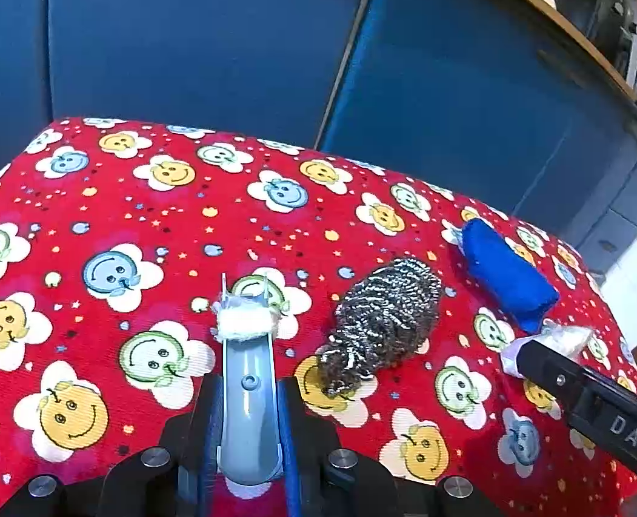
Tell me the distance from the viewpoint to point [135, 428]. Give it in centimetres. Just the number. 11.5
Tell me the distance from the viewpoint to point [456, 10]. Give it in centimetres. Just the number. 40.2
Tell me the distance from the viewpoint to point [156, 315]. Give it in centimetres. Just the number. 15.1
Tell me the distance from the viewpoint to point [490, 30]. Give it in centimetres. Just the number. 42.7
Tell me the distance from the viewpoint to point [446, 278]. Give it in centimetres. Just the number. 23.6
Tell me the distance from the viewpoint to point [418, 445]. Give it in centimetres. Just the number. 14.7
